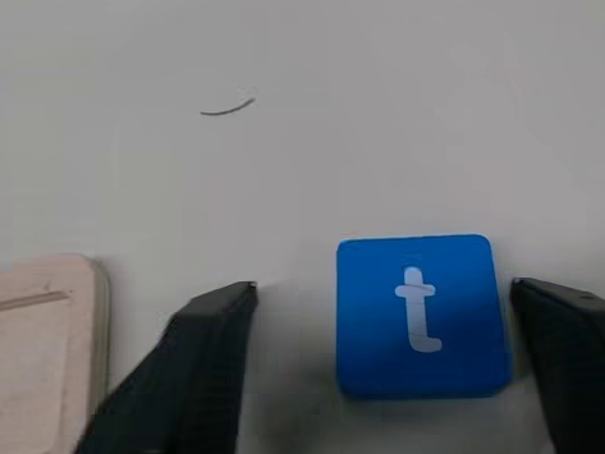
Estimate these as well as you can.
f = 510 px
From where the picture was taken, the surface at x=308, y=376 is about 4.3 in away.
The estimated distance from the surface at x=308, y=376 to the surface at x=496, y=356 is 1.6 in.
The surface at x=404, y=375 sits 3.8 in from the camera.
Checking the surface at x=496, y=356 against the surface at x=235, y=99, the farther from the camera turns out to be the surface at x=235, y=99.
